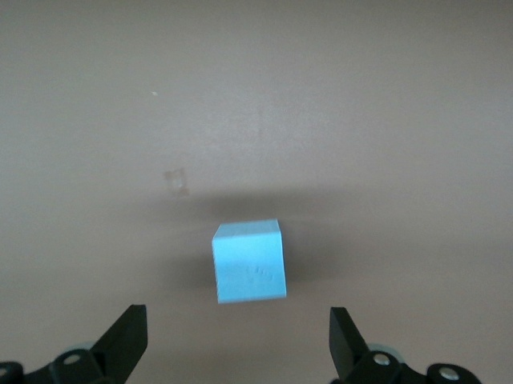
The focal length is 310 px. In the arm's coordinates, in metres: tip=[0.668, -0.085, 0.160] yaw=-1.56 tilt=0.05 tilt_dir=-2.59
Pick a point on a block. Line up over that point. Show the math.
Block: pixel (249, 261)
Where the gripper would land: (244, 246)
Gap right in the picture ≈ 0.004 m
Gap up in the picture ≈ -0.014 m
Picture right, in the arm's axes = (cos(yaw), sin(yaw)) = (cos(-1.56), sin(-1.56)) = (0.011, -1.000)
Picture up, in the arm's axes = (-sin(yaw), cos(yaw)) = (1.000, 0.011)
Move = gap right * picture right + gap up * picture up = 0.004 * (0.011, -1.000) + (-0.014) * (1.000, 0.011) = (-0.014, -0.004) m
New position = tip + move = (0.668, -0.085) + (-0.014, -0.004) = (0.654, -0.089) m
Length of the move = sqrt((-0.014)^2 + (-0.004)^2) = 0.015 m
Already lined up (within 0.02 m)? 0.015 < 0.02, so yes
